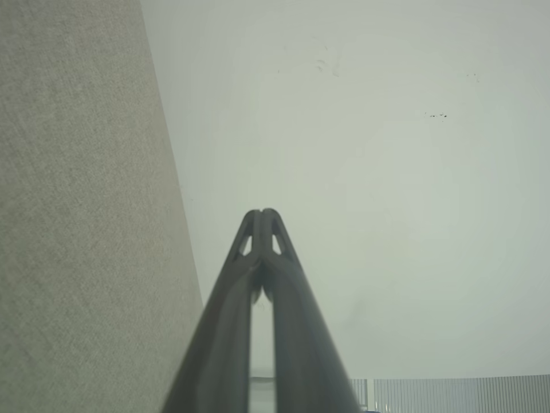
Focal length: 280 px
Tell me how far into the scene the point at (397, 90) sits, measured from the camera. (in millimeters) Leave out the unit. -> 539
Need depth of the point at (269, 162) from the camera. (in millimeters) Leave out the unit. -> 627
Find the difference in distance from the camera, the point at (330, 18) versus the point at (17, 279). (in millimeters) Leave out the unit. -> 318
Which would the camera see as farther away: the point at (212, 218) or the point at (439, 333)? -> point at (439, 333)
Tell me the distance between the camera and the point at (238, 55). (in millimeters) Leave out the unit. -> 502
